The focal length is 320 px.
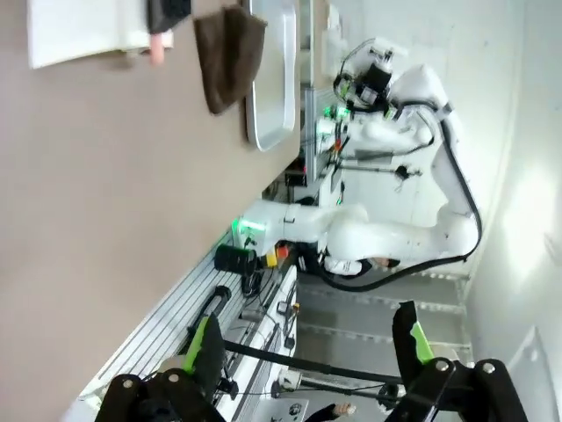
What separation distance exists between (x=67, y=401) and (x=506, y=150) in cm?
385.2

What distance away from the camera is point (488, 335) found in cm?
267.0

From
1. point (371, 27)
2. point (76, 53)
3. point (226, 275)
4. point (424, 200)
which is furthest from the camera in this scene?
point (424, 200)

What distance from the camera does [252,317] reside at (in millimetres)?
1050

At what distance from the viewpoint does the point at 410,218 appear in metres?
3.580

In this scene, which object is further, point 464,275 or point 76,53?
point 464,275

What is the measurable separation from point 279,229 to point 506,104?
3.138m

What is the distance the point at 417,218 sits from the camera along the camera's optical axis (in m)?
3.543

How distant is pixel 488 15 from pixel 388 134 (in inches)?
86.82

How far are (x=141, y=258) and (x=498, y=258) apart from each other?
3.557 meters

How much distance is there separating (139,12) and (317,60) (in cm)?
186.4

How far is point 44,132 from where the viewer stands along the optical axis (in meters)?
0.226

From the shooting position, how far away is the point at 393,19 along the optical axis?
106.97 inches

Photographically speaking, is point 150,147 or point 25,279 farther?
point 150,147

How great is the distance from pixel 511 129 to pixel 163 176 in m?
3.612

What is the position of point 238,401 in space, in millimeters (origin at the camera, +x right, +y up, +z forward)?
(-136, -587, 891)

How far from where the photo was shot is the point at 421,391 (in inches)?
3.39

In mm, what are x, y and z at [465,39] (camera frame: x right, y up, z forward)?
(1874, 1794, 2504)

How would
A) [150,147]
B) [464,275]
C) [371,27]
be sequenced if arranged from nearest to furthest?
[150,147], [371,27], [464,275]

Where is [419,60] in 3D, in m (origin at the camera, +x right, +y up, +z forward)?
(1.428, 1.610, 2.819)

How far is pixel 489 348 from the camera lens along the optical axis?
100.89 inches

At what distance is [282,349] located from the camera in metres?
1.265

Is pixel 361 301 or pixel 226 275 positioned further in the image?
pixel 361 301
